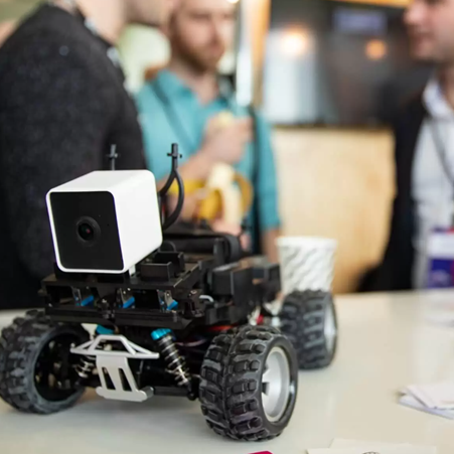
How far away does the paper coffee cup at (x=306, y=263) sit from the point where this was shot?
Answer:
About 109.7 centimeters
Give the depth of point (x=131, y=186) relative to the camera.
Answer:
About 70.2 centimeters
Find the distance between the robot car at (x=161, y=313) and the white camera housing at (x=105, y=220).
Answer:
About 8.7 centimeters
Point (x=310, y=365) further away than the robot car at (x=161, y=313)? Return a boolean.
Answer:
True
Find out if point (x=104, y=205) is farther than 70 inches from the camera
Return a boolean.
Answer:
False
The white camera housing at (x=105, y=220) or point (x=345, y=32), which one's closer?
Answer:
The white camera housing at (x=105, y=220)
